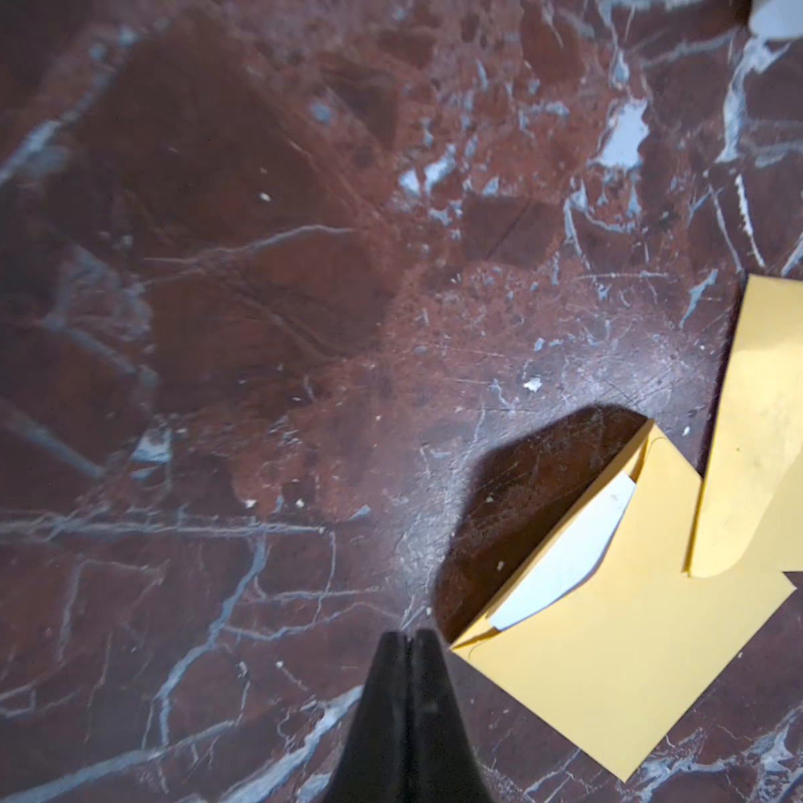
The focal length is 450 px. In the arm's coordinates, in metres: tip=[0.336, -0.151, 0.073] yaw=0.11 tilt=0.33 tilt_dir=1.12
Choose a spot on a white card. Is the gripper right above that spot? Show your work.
White card: at (561, 557)
Spot straight below the gripper: (376, 521)
Gap right in the image ≈ 0.067 m
Gap up in the image ≈ -0.019 m
Image right, in the arm's axes = (cos(yaw), sin(yaw)) = (cos(0.11), sin(0.11)) = (0.994, 0.110)
Image up, in the arm's axes = (-sin(yaw), cos(yaw)) = (-0.110, 0.994)
Move = gap right × image right + gap up × image up = 0.067 × (0.994, 0.110) + (-0.019) × (-0.110, 0.994) = (0.069, -0.012) m
Target = tip + move = (0.336, -0.151) + (0.069, -0.012) = (0.405, -0.163) m
Distance to move = √(0.069² + (-0.012)²) = 0.070 m
Lined up (within 0.02 m)? 0.070 ≥ 0.02, so no
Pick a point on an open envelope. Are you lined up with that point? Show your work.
Open envelope: at (624, 627)
Spot straight below the gripper: (376, 521)
Gap right in the image ≈ 0.100 m
Gap up in the image ≈ -0.053 m
Image right, in the arm's axes = (cos(yaw), sin(yaw)) = (cos(0.11), sin(0.11)) = (0.994, 0.110)
Image up, in the arm's axes = (-sin(yaw), cos(yaw)) = (-0.110, 0.994)
Move = gap right × image right + gap up × image up = 0.100 × (0.994, 0.110) + (-0.053) × (-0.110, 0.994) = (0.105, -0.042) m
Target = tip + move = (0.336, -0.151) + (0.105, -0.042) = (0.441, -0.193) m
Distance to move = √(0.105² + (-0.042)²) = 0.113 m
Lined up (within 0.02 m)? 0.113 ≥ 0.02, so no
